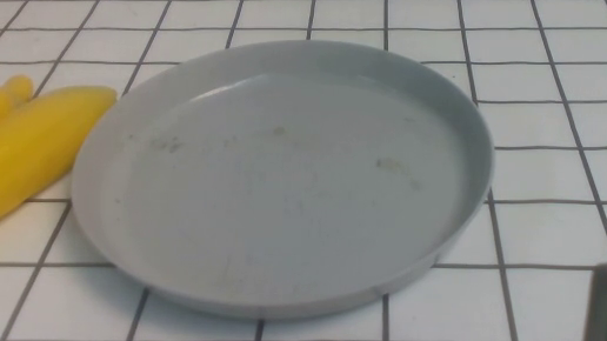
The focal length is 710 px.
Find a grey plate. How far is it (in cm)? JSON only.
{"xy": [284, 189], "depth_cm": 34.7}
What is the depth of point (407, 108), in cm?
39.5
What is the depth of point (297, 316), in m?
0.280
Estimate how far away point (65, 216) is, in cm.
33.6
